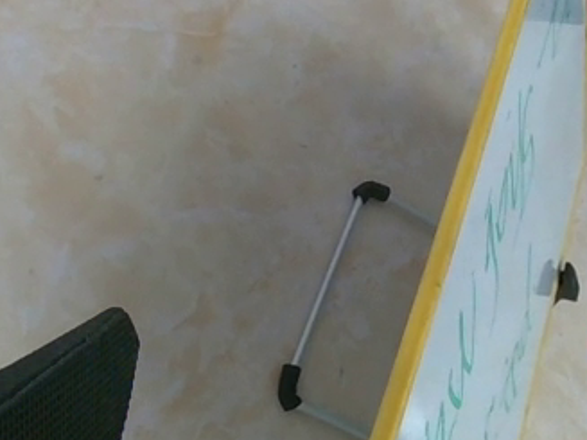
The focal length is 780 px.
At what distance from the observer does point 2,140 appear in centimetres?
42.7

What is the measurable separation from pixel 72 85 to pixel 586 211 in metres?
0.379

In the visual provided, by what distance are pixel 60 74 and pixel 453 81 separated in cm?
27.6

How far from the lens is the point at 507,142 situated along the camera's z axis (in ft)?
0.929

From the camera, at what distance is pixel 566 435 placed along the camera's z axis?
0.508 meters

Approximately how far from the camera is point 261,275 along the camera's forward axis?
0.460m

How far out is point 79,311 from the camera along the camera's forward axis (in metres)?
0.414

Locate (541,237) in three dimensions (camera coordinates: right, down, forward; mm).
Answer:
(137, 10, 417)

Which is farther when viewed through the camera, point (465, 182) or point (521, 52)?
point (521, 52)

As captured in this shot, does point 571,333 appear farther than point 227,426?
Yes

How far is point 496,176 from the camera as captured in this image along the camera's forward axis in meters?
0.279

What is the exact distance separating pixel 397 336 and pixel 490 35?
0.868ft

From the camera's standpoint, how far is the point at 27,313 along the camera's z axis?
1.326 feet

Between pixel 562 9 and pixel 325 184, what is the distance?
0.189 metres

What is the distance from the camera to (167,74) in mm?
478

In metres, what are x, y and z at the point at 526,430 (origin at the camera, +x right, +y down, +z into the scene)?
(0.154, 0.138, 0.498)

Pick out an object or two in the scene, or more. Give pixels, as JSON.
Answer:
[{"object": "whiteboard", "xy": [498, 286]}]

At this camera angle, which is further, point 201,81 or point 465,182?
point 201,81
